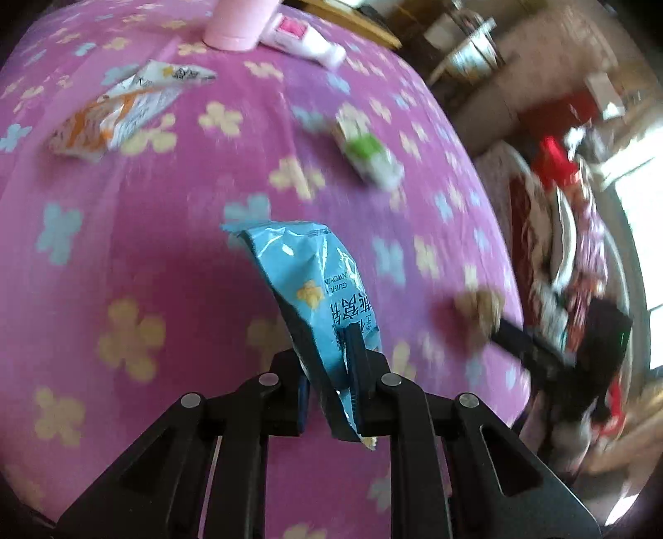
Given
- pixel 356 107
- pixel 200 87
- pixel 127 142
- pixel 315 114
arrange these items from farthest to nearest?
pixel 356 107, pixel 315 114, pixel 200 87, pixel 127 142

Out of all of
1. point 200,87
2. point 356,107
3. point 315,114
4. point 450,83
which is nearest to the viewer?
point 200,87

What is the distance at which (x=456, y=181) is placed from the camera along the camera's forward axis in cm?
35.2

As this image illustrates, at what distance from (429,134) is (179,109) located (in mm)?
376

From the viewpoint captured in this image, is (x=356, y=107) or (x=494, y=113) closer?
(x=356, y=107)

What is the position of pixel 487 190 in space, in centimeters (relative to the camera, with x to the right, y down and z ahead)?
(66.8, -33.9, 88.7)

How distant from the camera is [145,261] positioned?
11.2 cm

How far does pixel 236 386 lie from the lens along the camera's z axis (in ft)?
0.39

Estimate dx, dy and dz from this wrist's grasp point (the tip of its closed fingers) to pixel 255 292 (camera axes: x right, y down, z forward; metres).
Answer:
(-0.041, -0.023, 0.010)

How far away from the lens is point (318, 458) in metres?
0.12

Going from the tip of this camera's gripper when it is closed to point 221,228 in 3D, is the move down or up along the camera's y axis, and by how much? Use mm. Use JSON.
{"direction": "up", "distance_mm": 60}

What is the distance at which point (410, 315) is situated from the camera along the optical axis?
0.20m

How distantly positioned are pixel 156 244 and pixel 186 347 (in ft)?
0.19

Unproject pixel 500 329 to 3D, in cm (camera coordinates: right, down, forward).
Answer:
(16.6, 5.7, 20.2)

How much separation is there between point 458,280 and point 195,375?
26.3 cm

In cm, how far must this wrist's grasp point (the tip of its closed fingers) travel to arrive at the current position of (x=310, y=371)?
4.4

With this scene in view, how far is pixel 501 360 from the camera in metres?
0.27

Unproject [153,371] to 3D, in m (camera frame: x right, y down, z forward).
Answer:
(-0.087, 0.050, 0.098)

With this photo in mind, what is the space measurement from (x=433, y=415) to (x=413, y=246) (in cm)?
18.4

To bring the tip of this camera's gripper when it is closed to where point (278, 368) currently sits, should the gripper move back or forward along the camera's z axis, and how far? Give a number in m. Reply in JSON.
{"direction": "back", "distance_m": 0.045}

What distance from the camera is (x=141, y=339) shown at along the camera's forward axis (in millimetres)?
100

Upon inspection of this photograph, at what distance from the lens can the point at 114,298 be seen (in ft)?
0.32

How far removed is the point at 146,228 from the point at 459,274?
291 mm

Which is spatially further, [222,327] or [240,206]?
[240,206]

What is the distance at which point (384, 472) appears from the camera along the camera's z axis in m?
0.14

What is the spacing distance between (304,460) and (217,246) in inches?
5.38

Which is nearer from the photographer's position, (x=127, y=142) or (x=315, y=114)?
(x=127, y=142)
